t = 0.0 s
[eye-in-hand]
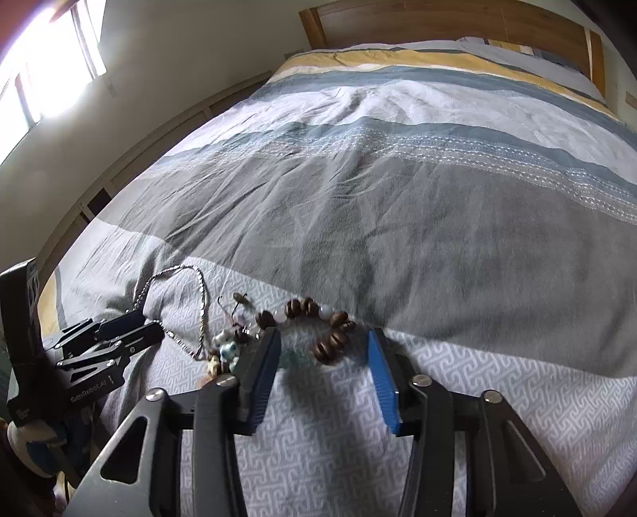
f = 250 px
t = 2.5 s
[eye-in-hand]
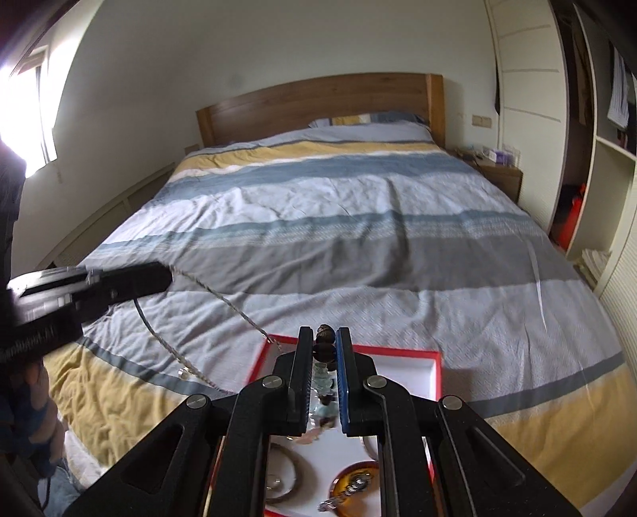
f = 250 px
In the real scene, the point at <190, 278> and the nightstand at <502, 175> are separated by 67 inches, point to point.
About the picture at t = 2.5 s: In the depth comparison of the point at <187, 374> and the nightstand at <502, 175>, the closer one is the point at <187, 374>.
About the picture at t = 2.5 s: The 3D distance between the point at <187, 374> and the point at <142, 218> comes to 39 inches.
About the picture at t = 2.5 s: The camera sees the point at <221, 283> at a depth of 17 inches.
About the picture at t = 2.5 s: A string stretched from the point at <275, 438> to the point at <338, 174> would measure 33 inches.
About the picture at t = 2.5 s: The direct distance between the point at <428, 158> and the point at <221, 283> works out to 38 inches.
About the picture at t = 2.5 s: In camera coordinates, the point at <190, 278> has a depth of 18 inches.
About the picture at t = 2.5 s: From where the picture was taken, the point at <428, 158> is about 37 inches away.
